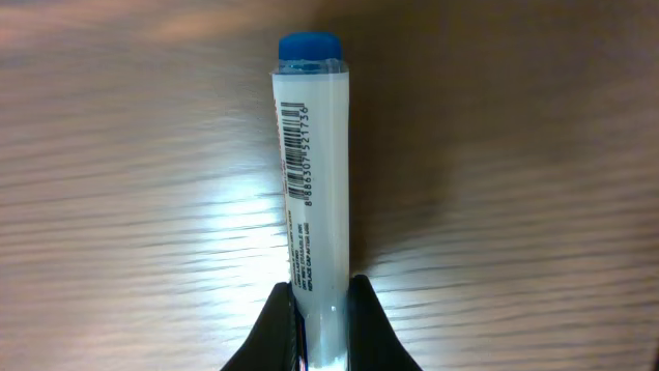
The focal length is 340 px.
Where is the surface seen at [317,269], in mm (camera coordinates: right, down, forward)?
(-3, 19, 76)

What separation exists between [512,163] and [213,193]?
0.085m

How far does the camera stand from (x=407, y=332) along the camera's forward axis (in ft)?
0.369

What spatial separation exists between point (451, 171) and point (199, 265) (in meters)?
0.085

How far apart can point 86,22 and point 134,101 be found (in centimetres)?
2.3

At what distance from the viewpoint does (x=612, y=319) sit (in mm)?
103

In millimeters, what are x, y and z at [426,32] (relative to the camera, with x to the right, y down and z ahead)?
(23, -37, 81)

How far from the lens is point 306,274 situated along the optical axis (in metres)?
0.076

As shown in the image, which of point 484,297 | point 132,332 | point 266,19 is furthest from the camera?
point 132,332

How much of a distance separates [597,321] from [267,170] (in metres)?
0.110

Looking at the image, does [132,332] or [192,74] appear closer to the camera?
[192,74]

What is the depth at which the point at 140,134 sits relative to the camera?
0.098 meters

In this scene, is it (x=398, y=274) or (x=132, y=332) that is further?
(x=132, y=332)

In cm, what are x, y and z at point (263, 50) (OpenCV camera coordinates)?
(-1.7, -3.5, 8.6)

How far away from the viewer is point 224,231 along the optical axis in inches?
4.19

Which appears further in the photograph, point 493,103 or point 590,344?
point 590,344

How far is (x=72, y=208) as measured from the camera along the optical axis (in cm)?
11.0

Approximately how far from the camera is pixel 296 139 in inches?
2.62

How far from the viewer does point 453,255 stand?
101mm

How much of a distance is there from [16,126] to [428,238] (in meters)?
0.131

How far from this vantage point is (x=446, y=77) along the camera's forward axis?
0.276ft

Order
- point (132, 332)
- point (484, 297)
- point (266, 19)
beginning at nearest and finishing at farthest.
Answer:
1. point (266, 19)
2. point (484, 297)
3. point (132, 332)

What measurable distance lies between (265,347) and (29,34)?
0.347 feet
